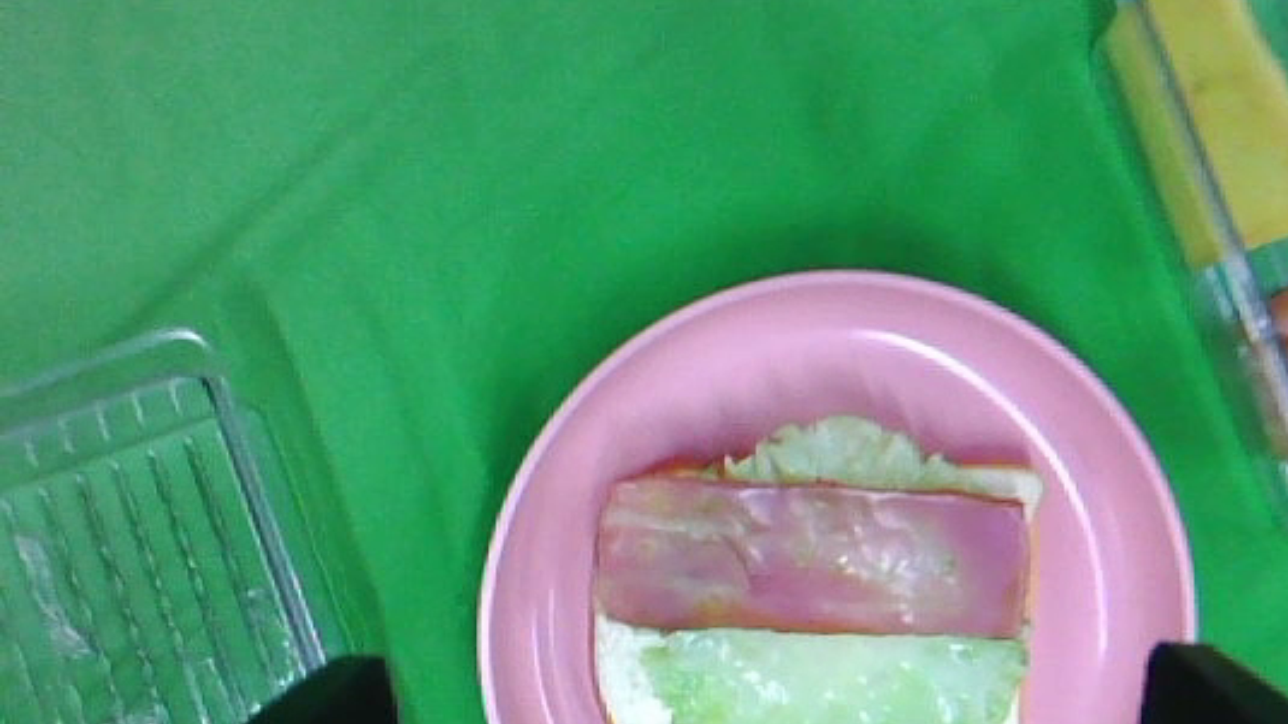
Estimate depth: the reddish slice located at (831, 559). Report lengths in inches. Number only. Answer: 13.7
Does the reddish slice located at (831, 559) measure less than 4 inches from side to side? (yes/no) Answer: Yes
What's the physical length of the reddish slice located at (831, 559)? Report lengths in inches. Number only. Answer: 5.0
